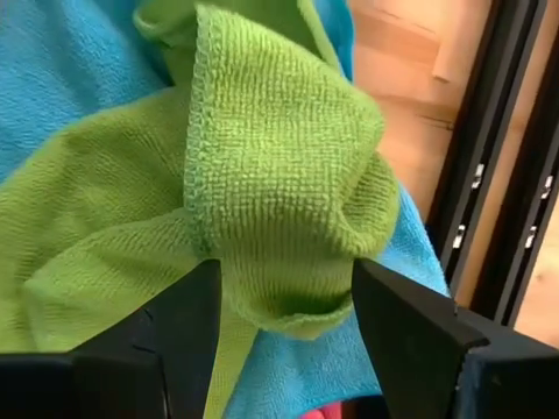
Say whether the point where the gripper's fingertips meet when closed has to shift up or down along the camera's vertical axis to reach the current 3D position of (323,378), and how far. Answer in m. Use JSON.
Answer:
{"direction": "down", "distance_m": 0.064}

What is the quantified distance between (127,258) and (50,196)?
4.0 centimetres

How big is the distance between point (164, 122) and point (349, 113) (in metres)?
0.08

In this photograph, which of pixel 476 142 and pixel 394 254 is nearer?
pixel 394 254

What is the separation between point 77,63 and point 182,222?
3.26 inches

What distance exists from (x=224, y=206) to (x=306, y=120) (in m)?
0.04

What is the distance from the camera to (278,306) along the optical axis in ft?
0.40

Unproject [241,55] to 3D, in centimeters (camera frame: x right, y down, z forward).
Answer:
(-1.1, -4.3, 10.5)

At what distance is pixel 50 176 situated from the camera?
0.468 feet

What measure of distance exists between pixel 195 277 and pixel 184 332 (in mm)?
22

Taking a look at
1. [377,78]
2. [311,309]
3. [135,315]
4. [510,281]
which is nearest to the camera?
[135,315]

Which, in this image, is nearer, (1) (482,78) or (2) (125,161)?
(2) (125,161)

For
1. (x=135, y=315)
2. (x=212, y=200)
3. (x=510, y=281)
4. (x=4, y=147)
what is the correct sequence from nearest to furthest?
(x=135, y=315), (x=212, y=200), (x=4, y=147), (x=510, y=281)

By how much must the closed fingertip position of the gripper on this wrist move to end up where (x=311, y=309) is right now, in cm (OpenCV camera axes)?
(0.7, 1.4, 1.4)

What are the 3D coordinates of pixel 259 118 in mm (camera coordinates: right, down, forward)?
(-6, -26, 107)

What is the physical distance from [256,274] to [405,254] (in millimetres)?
97

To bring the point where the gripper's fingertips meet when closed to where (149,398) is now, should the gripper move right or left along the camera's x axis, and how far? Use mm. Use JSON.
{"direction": "left", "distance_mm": 22}

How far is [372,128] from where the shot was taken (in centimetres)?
11.6

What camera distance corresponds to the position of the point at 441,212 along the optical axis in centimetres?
23.6

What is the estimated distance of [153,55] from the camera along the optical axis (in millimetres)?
164

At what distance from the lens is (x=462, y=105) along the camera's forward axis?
0.776 ft

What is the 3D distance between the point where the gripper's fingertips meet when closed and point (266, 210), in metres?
0.02

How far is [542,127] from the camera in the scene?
247 millimetres

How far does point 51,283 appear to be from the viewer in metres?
0.14

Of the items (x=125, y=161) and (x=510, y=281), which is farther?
(x=510, y=281)

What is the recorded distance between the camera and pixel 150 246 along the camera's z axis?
0.460ft

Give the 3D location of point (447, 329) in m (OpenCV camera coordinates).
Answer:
(0.029, 0.021, 0.067)
